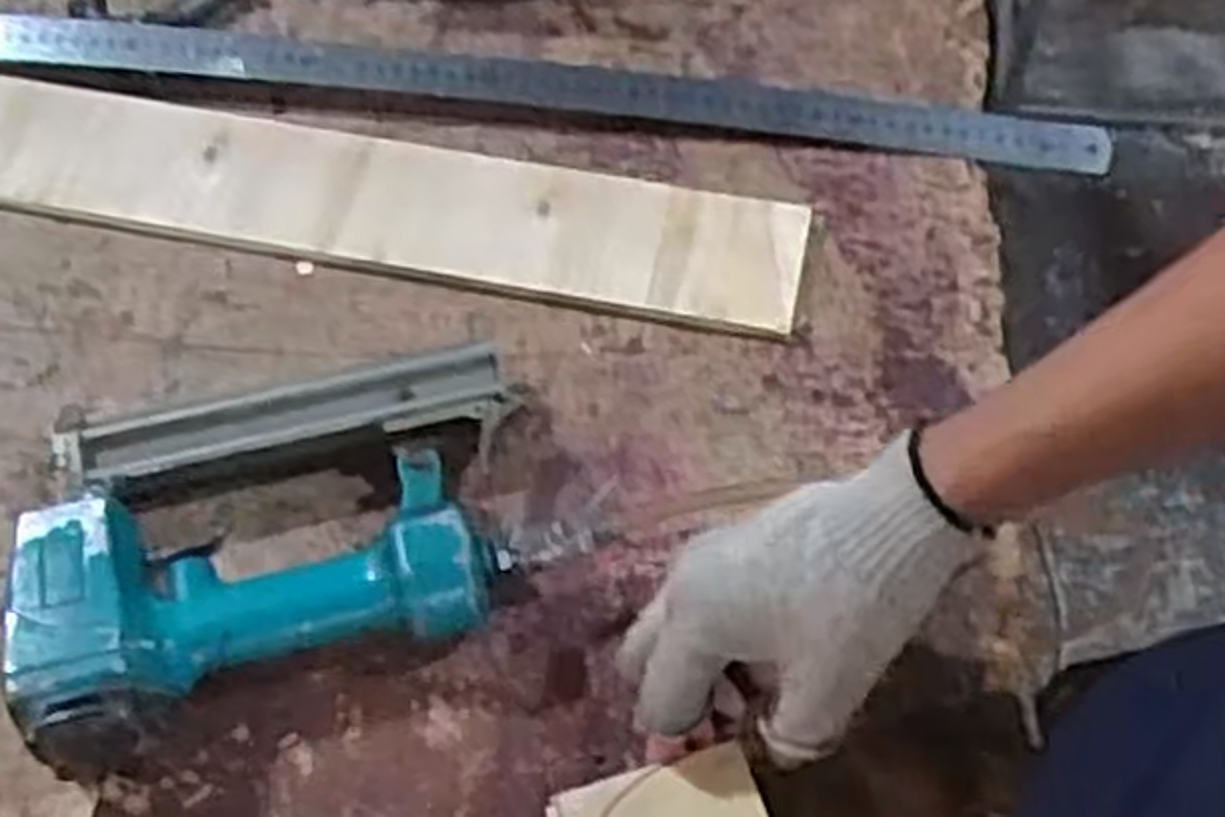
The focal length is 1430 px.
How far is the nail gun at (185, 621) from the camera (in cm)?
63.8
